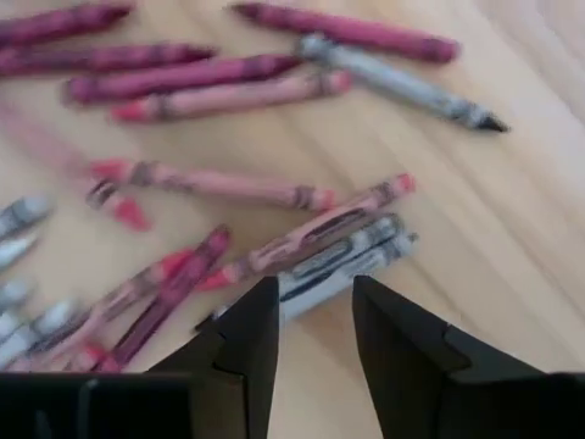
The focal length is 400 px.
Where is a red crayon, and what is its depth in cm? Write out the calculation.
Pixel: (127, 85)
Endpoints: (66, 93), (300, 62)
Size in pixels = √((300 − 66)² + (93 − 62)²) = 236 px
True size ≈ 9.0 cm
Depth = focal length × true size / size in pixels = 400 × 9.0 / 236 = 15.3 cm
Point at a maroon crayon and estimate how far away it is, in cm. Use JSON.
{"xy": [12, 61], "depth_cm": 14.5}
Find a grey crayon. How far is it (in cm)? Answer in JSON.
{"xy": [29, 209], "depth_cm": 14.5}
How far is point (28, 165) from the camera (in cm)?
15.0
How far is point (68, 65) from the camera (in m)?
0.147
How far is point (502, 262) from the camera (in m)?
0.161
